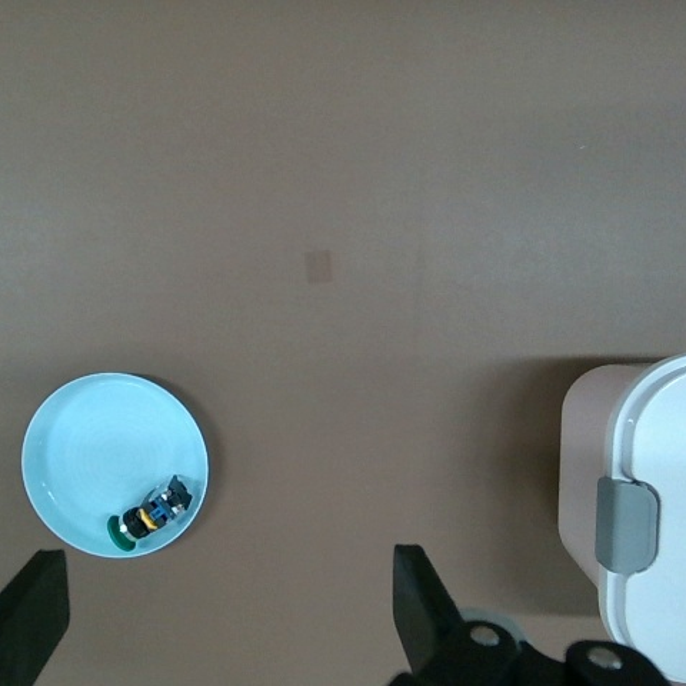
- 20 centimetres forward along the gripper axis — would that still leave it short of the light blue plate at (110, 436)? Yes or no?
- yes
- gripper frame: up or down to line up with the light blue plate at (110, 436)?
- You'd move down.
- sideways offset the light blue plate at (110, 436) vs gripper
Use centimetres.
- That's 14.8 centimetres to the left.
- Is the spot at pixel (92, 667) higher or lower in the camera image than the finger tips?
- In the camera image, the spot at pixel (92, 667) appears lower than the finger tips.
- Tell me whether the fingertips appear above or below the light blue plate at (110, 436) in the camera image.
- The fingertips appear below the light blue plate at (110, 436) in the camera image.
